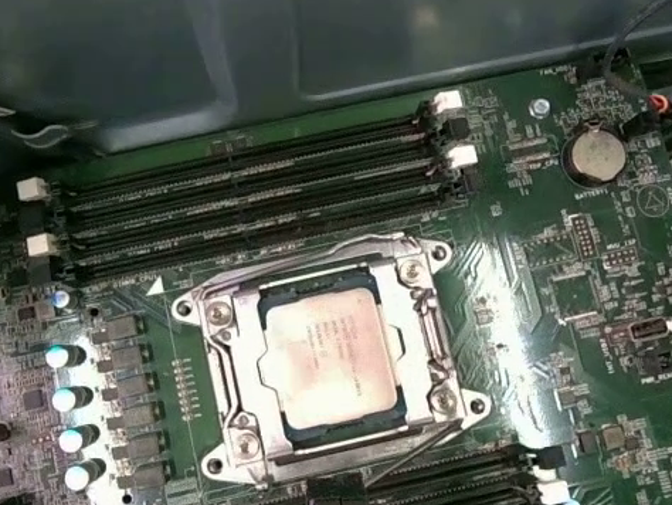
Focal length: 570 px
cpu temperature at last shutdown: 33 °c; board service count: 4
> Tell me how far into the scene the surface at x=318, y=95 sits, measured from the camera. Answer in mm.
Somewhere near 207 mm.
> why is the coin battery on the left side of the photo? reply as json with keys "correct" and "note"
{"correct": false, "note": "the coin battery is at the upper right, not on the left"}
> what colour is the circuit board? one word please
green
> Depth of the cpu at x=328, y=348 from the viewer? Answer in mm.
Close to 191 mm.
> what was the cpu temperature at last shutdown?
33 °c
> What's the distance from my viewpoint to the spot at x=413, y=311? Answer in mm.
Somewhere near 198 mm.
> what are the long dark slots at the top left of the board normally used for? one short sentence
they hold memory modules for the computer.
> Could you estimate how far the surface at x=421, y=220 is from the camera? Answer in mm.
Close to 210 mm.
